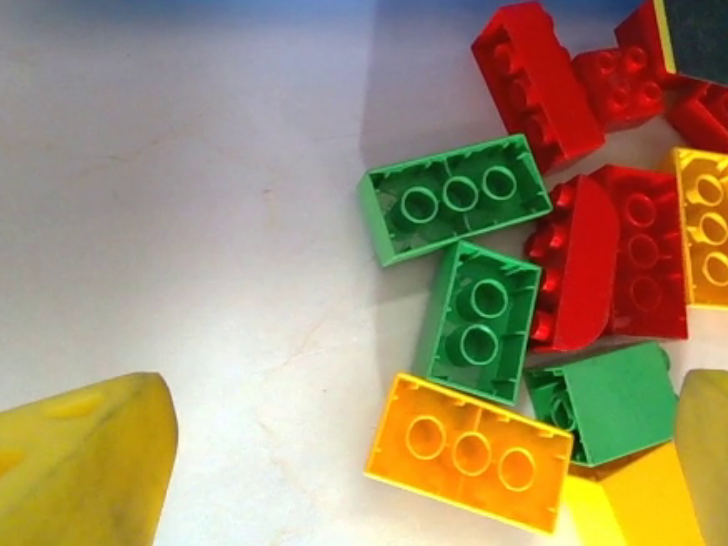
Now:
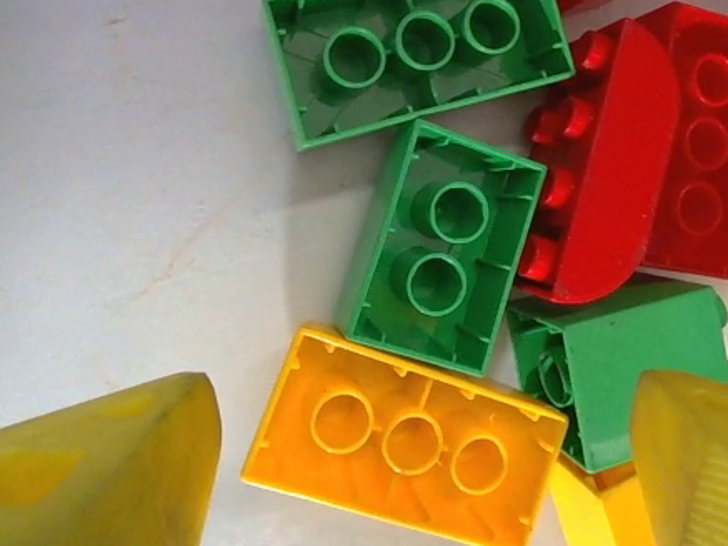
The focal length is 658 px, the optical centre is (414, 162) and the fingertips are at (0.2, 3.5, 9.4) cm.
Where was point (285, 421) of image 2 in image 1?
[390, 435]
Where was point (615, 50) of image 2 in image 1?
[575, 193]
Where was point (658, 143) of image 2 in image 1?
[609, 246]
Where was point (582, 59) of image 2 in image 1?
[556, 200]
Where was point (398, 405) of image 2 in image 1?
[460, 426]
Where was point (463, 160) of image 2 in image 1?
[488, 269]
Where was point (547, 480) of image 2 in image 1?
[563, 481]
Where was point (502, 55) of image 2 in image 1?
[507, 201]
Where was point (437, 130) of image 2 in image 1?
[472, 247]
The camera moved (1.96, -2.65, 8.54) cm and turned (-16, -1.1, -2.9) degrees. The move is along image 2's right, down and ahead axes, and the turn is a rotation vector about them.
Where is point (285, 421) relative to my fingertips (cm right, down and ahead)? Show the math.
In image 1: (390, 435)
Lens distortion: small
Without the rotation = (390, 435) rotated by (16, 1.1, 2.9) degrees = (396, 236)
Disparity in y = 236 - 421 = -185 px
Pixels from centre = 236 - 162 = 74 px
Depth = (focal length * move down - pixels from centre * move ahead) / disparity = (658 * (-2.65) - 74 * 8.54) / (-185) = (-1743.7 - 631.96) / (-185) = -2375.66 / (-185) = 12.8 cm
Right of the camera = (x - centre x) * depth / focal length = (285 - 414) * 12.8 / 658 = -2.5 cm
Down from the camera = (y - centre y) * depth / focal length = (421 - 162) * 12.8 / 658 = 5.0 cm
Offset = (right, down, depth) - fingertips = (-2.5, 5.0, 12.8) - (0.2, 3.5, 9.4) = (-2.7, 1.5, 3.4) cm
Between the fingers? no
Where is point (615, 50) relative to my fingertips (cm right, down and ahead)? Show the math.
In image 1: (575, 193)
Lens distortion: small
Without the rotation = (575, 193) rotated by (16, 1.1, 2.9) degrees = (596, 15)
Disparity in y = 15 - 50 = -35 px
Pixels from centre = 15 - 162 = -147 px
Depth = (focal length * move down - pixels from centre * move ahead) / disparity = (658 * (-2.65) - (-147) * 8.54) / (-35) = (-1743.7 - (-1255.38)) / (-35) = -488.32 / (-35) = 14.0 cm
Right of the camera = (x - centre x) * depth / focal length = (615 - 414) * 14.0 / 658 = 4.3 cm
Down from the camera = (y - centre y) * depth / focal length = (50 - 162) * 14.0 / 658 = -2.4 cm
Offset = (right, down, depth) - fingertips = (4.3, -2.4, 14.0) - (0.2, 3.5, 9.4) = (4.1, -5.9, 4.6) cm
Between the fingers? no
